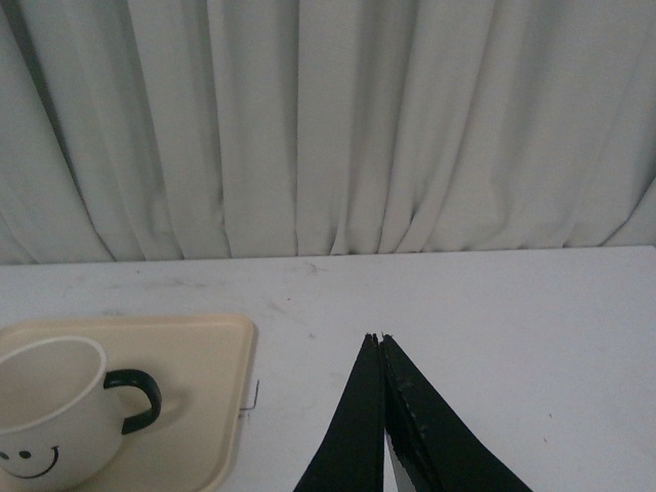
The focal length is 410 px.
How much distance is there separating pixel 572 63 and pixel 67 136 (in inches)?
24.25

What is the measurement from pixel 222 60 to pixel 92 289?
0.36 m

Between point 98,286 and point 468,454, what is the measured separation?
0.61m

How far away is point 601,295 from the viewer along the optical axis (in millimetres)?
552

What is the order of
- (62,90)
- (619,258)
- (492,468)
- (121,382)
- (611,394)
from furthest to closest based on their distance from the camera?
(619,258), (62,90), (611,394), (121,382), (492,468)

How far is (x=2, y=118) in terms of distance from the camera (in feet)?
1.55

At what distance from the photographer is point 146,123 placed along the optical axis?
19.37 inches

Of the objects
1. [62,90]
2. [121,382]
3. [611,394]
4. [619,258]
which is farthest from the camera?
[619,258]

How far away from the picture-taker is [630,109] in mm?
513

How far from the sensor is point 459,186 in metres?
0.57

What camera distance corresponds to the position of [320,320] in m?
0.51

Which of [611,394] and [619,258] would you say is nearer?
[611,394]

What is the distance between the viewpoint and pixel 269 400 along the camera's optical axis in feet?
1.34

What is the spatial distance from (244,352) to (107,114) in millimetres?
316

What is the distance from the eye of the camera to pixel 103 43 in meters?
0.43

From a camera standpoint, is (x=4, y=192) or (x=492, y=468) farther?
(x=4, y=192)

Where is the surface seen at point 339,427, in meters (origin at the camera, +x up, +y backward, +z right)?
(-0.030, -0.068, 0.002)

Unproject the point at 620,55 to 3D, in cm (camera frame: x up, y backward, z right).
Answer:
(22.7, -46.9, 33.9)

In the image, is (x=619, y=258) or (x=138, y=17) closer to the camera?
(x=138, y=17)

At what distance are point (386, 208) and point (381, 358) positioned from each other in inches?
19.80

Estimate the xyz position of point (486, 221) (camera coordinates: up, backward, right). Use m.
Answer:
(0.044, -0.611, 0.237)

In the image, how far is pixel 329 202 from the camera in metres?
0.57

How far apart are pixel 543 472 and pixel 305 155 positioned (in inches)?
16.32
